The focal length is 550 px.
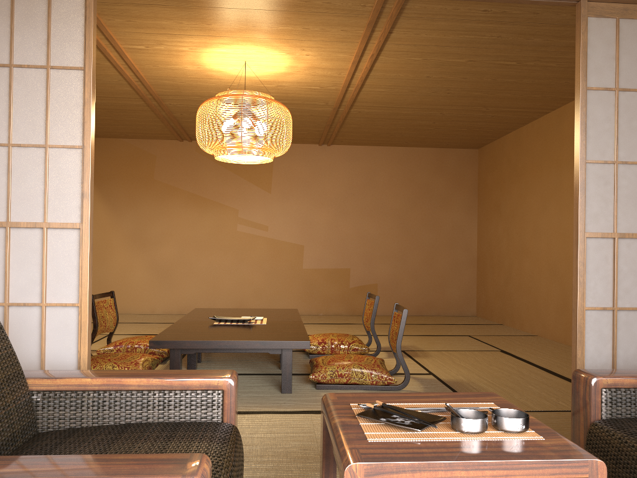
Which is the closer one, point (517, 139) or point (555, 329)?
point (555, 329)

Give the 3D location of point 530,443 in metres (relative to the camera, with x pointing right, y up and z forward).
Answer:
(0.47, -0.42, 1.21)

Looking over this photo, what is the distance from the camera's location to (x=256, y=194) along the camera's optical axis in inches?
315

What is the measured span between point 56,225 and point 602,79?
3264 mm

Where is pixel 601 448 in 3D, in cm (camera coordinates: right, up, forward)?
(85, -60, 166)

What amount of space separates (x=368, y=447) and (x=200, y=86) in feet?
15.7

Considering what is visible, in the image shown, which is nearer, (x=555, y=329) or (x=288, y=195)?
(x=555, y=329)

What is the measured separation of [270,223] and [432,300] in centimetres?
266

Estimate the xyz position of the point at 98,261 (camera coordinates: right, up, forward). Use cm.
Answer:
(-312, -16, 783)

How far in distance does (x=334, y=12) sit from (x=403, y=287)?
16.8 ft

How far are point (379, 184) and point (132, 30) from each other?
4762 mm

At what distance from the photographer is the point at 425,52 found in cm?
434

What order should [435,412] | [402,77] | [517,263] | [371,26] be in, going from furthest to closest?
1. [517,263]
2. [402,77]
3. [371,26]
4. [435,412]

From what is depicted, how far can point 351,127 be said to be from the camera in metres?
6.95

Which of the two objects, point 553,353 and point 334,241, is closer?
point 553,353

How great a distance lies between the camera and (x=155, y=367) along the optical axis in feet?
13.1

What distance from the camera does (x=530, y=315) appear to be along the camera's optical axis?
6506 mm

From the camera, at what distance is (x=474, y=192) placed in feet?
27.1

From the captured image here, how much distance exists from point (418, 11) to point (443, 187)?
4.81 meters

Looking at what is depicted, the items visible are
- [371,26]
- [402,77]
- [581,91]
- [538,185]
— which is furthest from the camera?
[538,185]

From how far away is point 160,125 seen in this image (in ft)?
23.0

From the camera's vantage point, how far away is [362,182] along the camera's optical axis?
8.13m

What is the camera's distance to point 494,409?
4.37 ft
